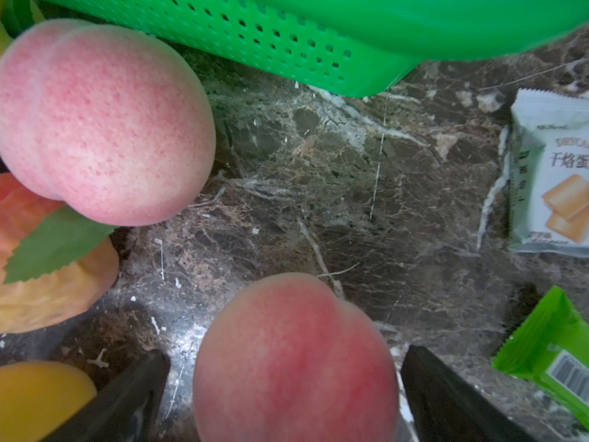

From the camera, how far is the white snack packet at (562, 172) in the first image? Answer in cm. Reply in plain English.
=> It's about 13.5 cm away.
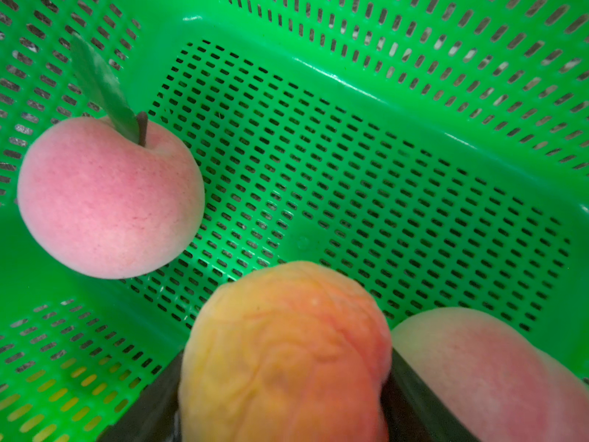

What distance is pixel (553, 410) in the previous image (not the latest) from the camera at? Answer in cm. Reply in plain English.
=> About 14.6 cm from the camera.
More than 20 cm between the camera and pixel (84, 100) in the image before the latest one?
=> no
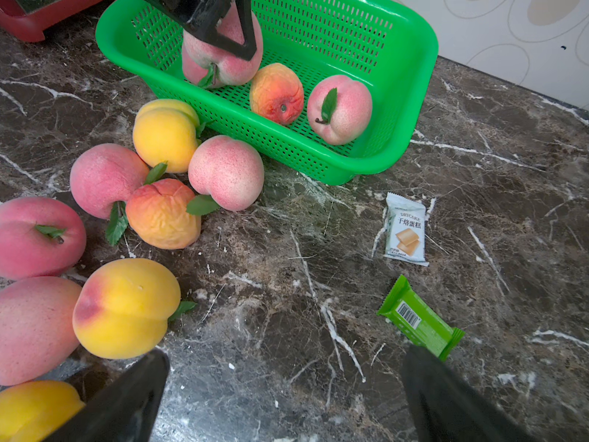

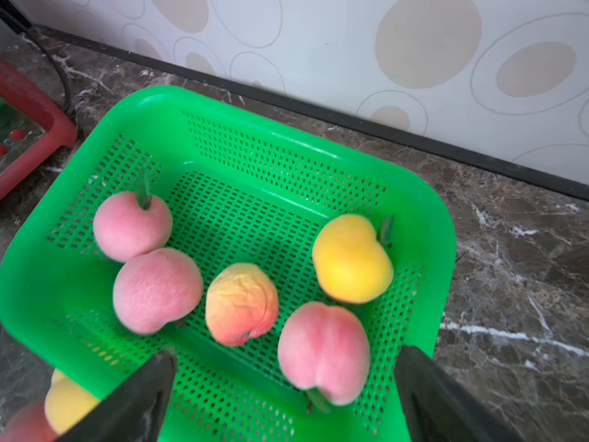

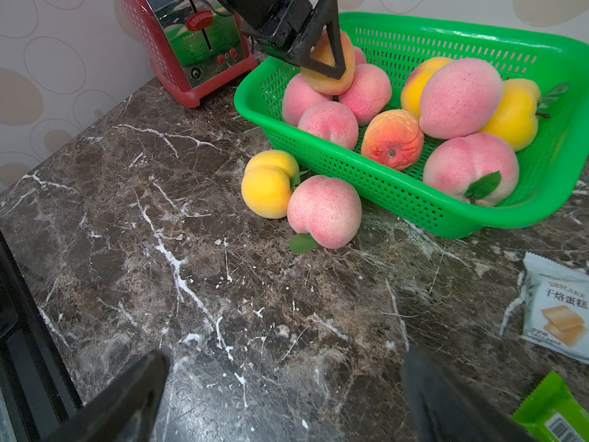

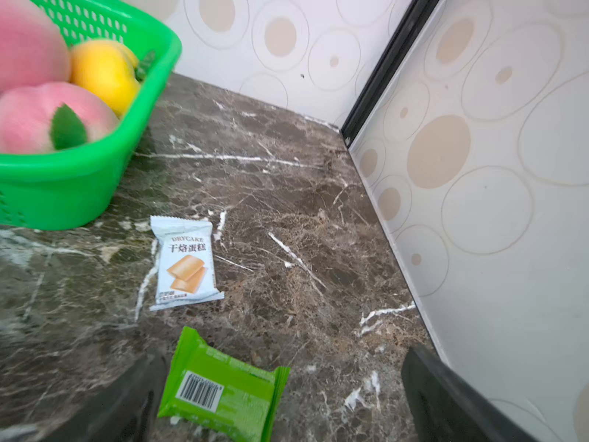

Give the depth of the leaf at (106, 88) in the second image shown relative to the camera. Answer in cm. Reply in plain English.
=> It's roughly 10.8 cm from the lens.
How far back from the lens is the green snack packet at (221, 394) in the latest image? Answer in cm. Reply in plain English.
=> About 16.1 cm from the camera.
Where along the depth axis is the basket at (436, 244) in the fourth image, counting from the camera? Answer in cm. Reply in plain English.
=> Looks like 21.1 cm.
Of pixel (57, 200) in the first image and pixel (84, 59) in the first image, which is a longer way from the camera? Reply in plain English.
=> Probably pixel (57, 200) in the first image.
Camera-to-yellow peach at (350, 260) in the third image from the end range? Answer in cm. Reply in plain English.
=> Roughly 23.1 cm from the viewpoint.
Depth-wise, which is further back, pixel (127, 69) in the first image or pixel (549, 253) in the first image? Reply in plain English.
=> pixel (549, 253) in the first image
